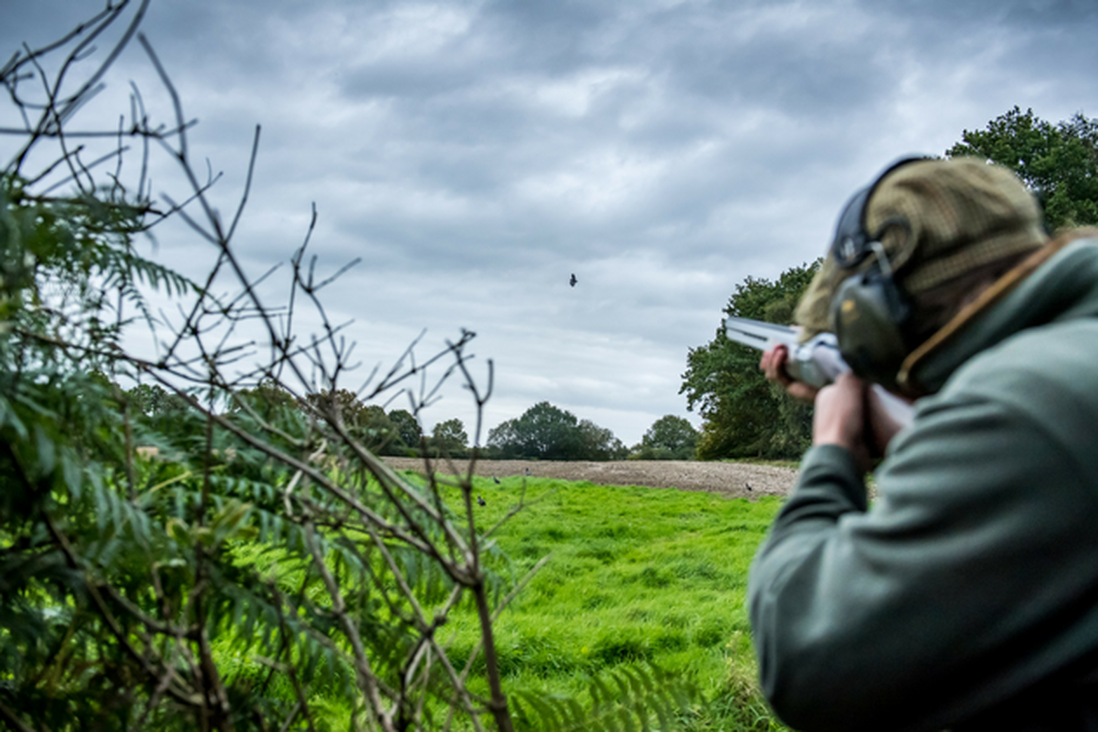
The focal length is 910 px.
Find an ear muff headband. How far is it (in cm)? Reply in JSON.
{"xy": [868, 293], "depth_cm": 95.9}
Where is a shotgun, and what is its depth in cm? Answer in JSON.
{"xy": [809, 359], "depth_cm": 105.2}
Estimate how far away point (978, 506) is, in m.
0.89
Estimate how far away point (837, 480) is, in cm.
95.2
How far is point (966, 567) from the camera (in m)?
0.89
